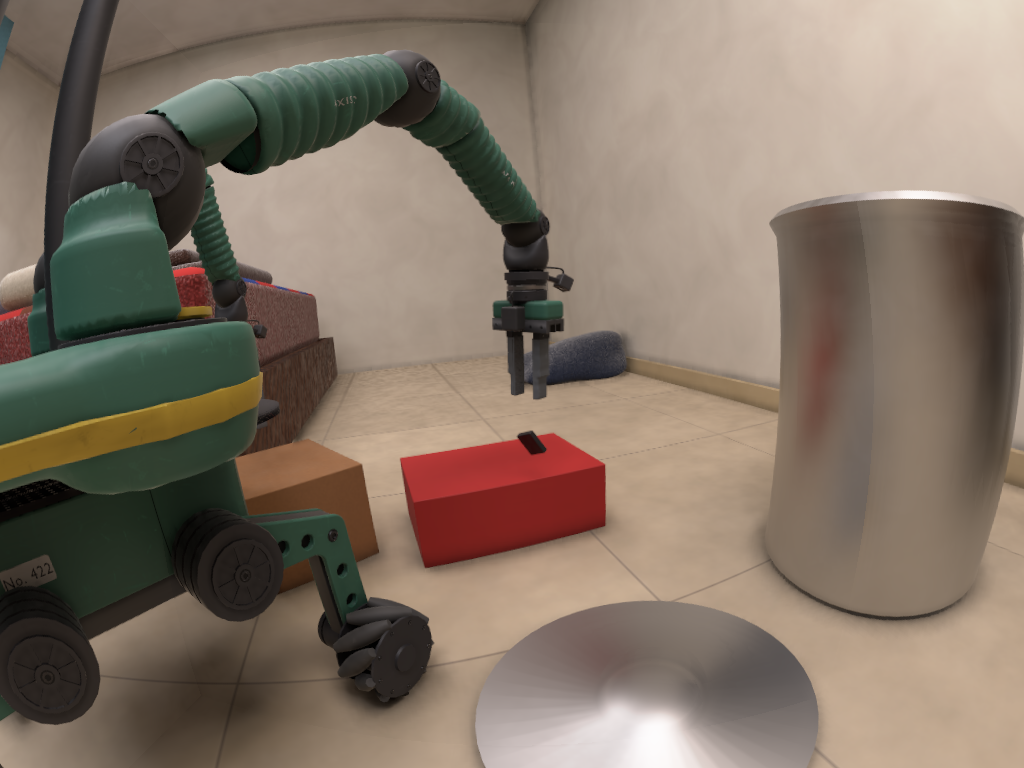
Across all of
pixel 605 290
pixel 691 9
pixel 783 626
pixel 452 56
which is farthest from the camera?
pixel 452 56

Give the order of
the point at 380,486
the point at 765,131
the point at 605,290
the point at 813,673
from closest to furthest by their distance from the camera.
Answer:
1. the point at 813,673
2. the point at 380,486
3. the point at 765,131
4. the point at 605,290

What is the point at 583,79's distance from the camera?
2513 mm

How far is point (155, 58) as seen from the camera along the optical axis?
7.877ft

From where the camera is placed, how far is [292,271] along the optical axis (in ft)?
10.260

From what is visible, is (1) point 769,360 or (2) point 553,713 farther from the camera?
(1) point 769,360

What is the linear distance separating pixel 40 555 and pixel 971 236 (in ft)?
3.089

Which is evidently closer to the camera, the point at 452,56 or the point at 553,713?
the point at 553,713

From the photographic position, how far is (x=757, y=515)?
79.6cm

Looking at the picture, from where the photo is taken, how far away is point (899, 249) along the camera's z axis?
374 millimetres

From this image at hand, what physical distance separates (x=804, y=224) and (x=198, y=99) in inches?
25.89

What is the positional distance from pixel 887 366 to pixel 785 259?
223mm

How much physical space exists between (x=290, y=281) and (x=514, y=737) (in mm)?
3421

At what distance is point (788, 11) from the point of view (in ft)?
3.308

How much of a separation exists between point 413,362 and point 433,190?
4.440 feet

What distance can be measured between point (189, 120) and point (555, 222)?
3.351 m

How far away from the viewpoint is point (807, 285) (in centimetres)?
51.0

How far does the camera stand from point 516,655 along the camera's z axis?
0.500 m

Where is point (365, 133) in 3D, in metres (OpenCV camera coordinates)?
(-1.140, -1.949, 3.096)

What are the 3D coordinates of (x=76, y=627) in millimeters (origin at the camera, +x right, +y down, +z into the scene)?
(-305, 170, 185)

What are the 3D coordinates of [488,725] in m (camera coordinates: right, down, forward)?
(-0.025, 0.357, 0.389)

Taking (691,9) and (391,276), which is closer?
(691,9)

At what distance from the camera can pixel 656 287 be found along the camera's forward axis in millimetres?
2210
